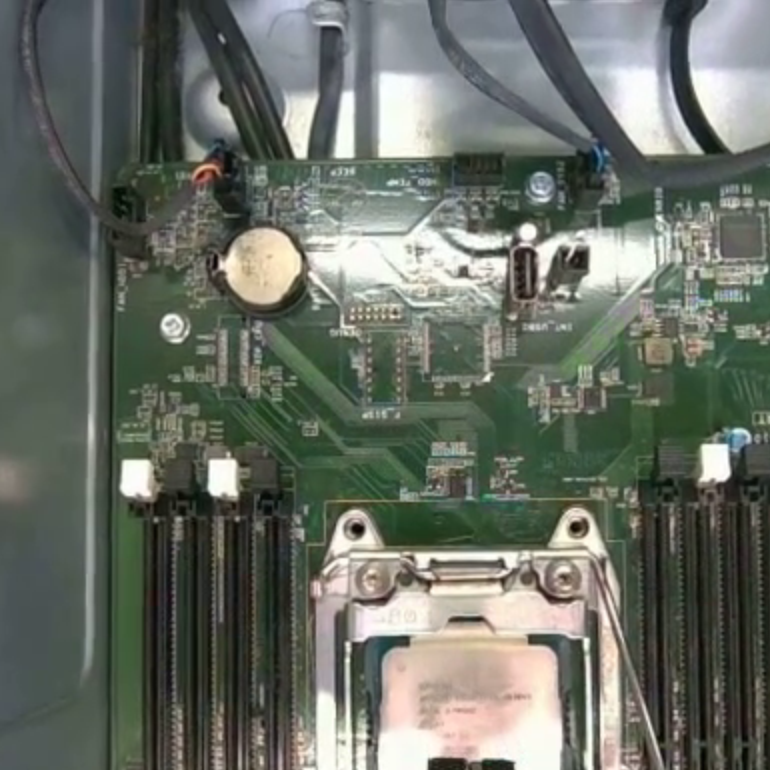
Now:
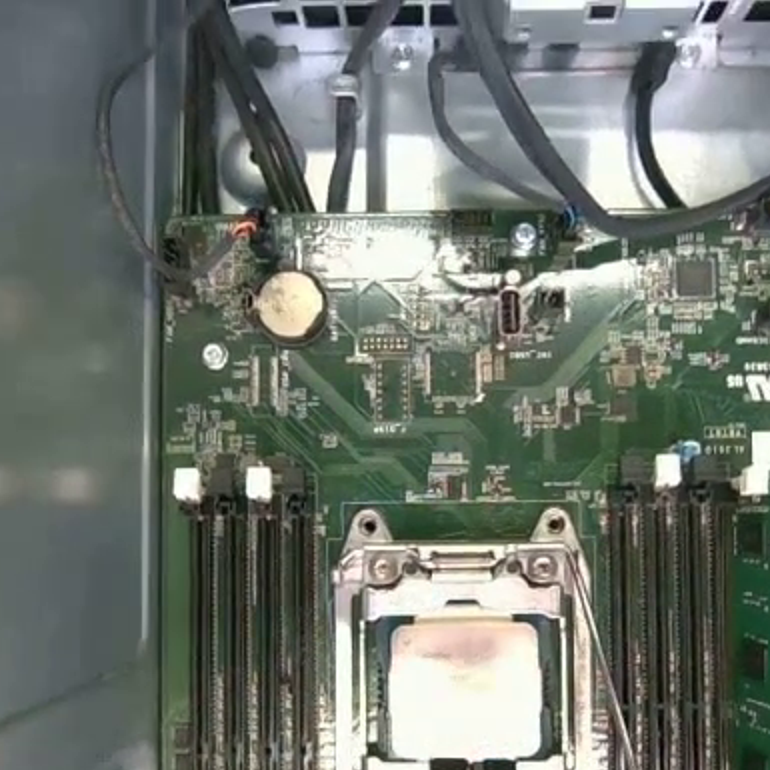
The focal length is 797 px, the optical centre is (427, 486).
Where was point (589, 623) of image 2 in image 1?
[618, 644]
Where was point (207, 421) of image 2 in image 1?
[165, 404]
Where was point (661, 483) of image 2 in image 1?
[706, 478]
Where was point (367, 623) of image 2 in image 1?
[353, 644]
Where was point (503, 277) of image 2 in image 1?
[515, 233]
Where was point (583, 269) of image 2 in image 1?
[609, 226]
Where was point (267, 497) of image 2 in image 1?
[233, 494]
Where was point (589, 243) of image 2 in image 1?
[616, 194]
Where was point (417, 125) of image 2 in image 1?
[413, 61]
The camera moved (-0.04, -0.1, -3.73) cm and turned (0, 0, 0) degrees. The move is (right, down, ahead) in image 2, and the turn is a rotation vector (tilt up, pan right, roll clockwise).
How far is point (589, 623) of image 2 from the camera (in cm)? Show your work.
Match in image 1: (618, 644)
Lens distortion: small
Corrected for the turn = (618, 644) rotated by (0, 0, 0) degrees = (618, 644)
Disparity in x = 618 - 589 = 29 px
Pixels from centre = 618 - 427 = 191 px
Depth = (focal length · move right - pixels from centre · move ahead) / disparity = (797 · (-0.04) - 191 · (-3.73)) / 29 = (-31.88 - (-712.43)) / 29 = 680.55 / 29 = 23.5 cm
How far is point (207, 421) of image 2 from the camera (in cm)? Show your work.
Match in image 1: (165, 404)
Lens distortion: small
Corrected for the turn = (165, 404) rotated by (0, 0, 0) degrees = (165, 404)
Disparity in x = 165 - 207 = -42 px
Pixels from centre = 165 - 427 = -262 px
Depth = (focal length · move right - pixels from centre · move ahead) / disparity = (797 · (-0.04) - (-262) · (-3.73)) / (-42) = (-31.88 - 977.26) / (-42) = -1009.14 / (-42) = 24.0 cm
